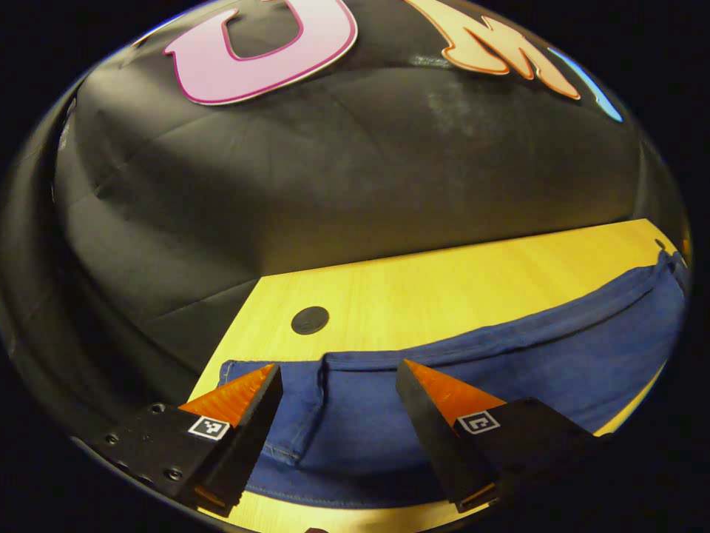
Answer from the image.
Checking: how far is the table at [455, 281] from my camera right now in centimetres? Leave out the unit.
31.6
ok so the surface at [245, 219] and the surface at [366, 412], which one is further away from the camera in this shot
surface at [245, 219]
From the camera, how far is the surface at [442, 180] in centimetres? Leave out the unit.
31.2
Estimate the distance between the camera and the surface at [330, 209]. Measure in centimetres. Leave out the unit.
34.7
